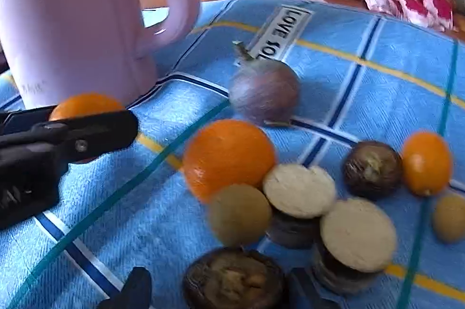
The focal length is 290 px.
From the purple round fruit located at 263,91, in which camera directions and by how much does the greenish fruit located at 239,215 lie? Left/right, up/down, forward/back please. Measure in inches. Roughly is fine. left by 1 / down by 3 / back by 2
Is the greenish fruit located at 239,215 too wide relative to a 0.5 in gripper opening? yes
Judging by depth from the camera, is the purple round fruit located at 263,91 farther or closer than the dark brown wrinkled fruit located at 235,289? farther
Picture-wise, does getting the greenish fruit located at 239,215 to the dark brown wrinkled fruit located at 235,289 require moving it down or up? down
